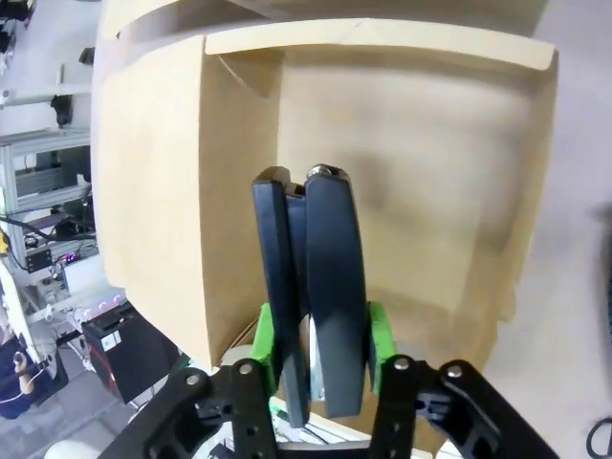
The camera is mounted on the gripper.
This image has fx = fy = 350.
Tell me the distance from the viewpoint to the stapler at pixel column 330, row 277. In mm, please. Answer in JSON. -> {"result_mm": 125}
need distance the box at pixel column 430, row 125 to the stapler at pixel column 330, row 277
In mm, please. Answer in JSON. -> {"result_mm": 141}
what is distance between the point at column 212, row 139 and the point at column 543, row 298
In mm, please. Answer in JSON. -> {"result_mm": 248}
